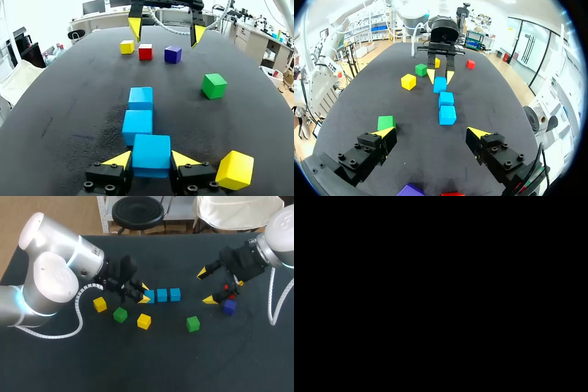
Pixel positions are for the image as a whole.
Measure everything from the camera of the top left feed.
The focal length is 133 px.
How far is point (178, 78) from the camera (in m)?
0.247
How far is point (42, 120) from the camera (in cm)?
17.3
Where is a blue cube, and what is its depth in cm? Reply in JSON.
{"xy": [151, 152], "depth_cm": 9.8}
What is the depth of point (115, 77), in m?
0.255
